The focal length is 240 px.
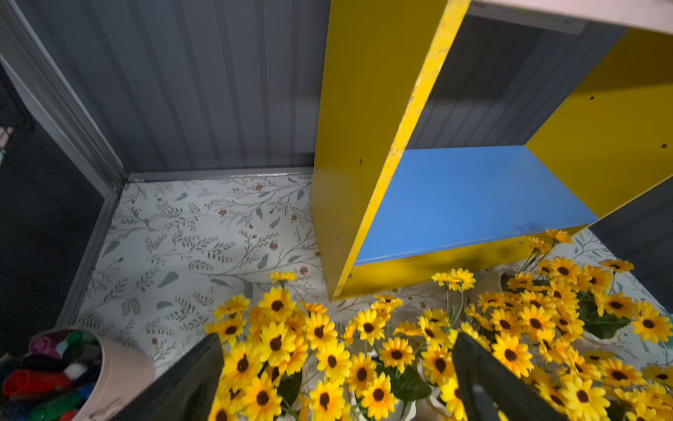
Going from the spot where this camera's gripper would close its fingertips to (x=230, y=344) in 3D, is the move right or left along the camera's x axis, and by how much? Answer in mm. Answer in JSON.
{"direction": "left", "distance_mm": 99}

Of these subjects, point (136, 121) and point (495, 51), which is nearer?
point (136, 121)

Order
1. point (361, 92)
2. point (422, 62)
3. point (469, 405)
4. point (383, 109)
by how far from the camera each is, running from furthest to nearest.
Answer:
point (361, 92), point (383, 109), point (422, 62), point (469, 405)

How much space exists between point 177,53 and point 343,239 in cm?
39.0

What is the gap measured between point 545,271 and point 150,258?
631mm

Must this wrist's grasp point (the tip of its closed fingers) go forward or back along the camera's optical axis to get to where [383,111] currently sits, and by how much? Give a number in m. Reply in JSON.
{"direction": "forward", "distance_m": 0.075}

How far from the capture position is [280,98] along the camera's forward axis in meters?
0.474

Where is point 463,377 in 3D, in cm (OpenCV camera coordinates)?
(4.7, 5.7, 8.7)

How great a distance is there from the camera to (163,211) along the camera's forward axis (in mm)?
455

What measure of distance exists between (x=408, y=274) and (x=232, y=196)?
38.3 cm

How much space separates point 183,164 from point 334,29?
45.3cm

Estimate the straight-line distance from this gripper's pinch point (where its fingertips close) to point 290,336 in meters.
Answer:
0.153

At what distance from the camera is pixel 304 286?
0.419m

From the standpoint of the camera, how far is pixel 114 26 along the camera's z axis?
34.2cm

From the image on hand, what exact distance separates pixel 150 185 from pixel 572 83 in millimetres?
1047

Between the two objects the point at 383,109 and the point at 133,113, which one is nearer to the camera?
the point at 383,109

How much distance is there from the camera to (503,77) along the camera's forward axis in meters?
0.558

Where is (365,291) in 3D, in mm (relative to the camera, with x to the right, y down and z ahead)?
(51, 134, 418)

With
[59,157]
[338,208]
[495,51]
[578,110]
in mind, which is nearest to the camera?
[338,208]

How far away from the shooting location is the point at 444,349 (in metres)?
0.261

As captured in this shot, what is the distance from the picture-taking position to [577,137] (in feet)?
1.511

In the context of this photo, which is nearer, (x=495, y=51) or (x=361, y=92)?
(x=361, y=92)

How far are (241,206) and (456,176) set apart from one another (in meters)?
0.428

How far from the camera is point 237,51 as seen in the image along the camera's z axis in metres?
0.397

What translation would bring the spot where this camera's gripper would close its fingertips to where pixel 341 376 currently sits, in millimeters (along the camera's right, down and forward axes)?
(5, 100, 134)

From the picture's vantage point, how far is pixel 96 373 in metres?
0.228

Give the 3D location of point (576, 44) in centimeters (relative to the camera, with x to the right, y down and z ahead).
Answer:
(54.4, -35.3, 53.4)
